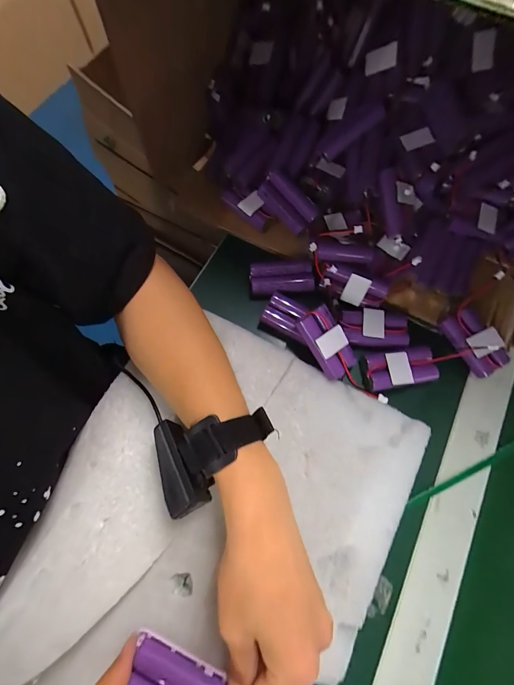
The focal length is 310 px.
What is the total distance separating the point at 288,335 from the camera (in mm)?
311

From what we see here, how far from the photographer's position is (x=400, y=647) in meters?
0.238

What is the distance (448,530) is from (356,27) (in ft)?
1.704

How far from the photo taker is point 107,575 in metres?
0.231

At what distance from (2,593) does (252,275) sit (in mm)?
330

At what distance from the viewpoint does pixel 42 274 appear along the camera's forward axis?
0.197 m

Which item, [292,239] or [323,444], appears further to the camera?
[292,239]

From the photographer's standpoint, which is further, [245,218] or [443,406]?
[245,218]

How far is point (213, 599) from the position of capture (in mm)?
242

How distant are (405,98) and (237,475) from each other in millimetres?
388

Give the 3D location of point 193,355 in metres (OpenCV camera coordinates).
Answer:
(-0.049, 0.010, 0.239)

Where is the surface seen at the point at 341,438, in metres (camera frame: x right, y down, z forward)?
(0.076, 0.086, 0.276)

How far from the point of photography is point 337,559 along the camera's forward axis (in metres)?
0.247

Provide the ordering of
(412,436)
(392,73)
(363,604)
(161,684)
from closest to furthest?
(161,684) < (363,604) < (412,436) < (392,73)

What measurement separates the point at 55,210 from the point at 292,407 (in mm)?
236

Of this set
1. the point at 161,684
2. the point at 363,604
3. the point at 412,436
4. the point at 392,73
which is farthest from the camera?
the point at 392,73

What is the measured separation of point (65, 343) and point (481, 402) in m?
0.382

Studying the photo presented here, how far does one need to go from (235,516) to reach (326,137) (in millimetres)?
369

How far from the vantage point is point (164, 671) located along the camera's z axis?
21.1cm

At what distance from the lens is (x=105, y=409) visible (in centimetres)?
28.6

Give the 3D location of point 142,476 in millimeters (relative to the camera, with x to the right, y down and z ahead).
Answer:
(-98, 116, 263)

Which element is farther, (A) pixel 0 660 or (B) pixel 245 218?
(B) pixel 245 218

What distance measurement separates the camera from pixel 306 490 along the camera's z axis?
0.266 m
